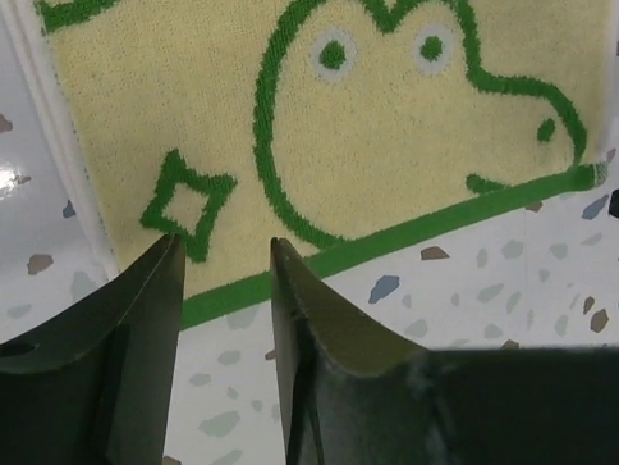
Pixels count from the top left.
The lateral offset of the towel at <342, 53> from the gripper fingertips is 4.2 centimeters right.
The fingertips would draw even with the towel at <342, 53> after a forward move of 7.5 centimeters.
